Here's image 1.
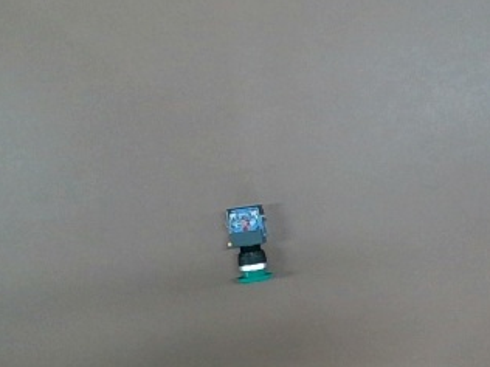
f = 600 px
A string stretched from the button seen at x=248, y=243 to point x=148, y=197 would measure 12.5 cm.
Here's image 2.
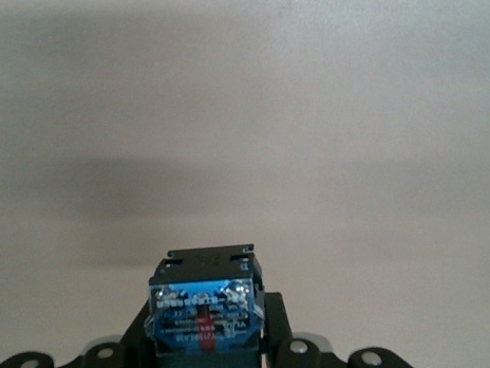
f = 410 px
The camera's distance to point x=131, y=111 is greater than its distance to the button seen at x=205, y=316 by 13.1 cm.
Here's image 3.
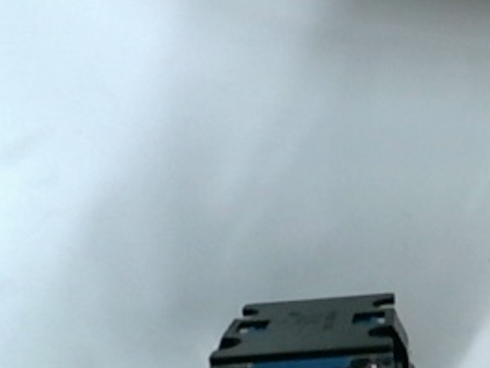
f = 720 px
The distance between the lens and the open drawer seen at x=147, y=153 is 21.6 cm.
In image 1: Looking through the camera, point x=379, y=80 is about 60.6 cm away.
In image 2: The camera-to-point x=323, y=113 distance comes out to 26.1 cm.
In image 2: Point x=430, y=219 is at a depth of 29.7 cm.
